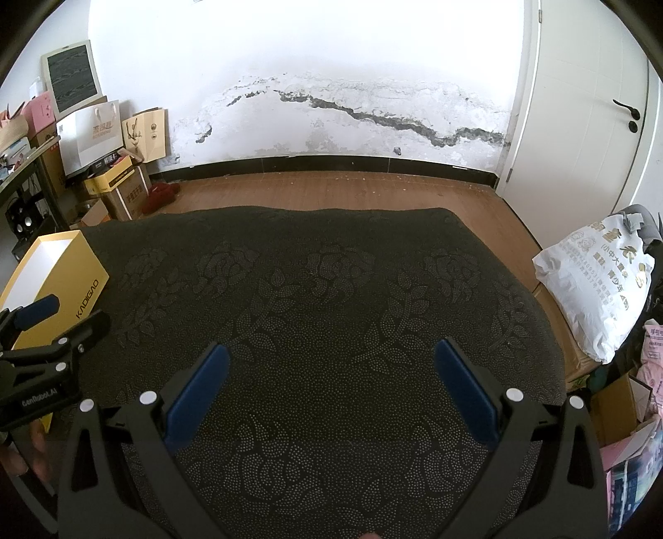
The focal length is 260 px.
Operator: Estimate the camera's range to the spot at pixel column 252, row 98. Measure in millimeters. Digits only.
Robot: 1154
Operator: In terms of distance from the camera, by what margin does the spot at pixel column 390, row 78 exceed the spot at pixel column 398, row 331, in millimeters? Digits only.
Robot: 810
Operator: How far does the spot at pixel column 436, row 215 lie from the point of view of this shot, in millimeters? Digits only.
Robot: 433
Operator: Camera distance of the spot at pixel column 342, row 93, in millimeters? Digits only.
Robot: 1160
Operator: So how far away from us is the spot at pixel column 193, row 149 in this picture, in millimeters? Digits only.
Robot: 1342
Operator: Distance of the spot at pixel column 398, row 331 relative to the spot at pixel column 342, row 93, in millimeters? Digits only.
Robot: 1379
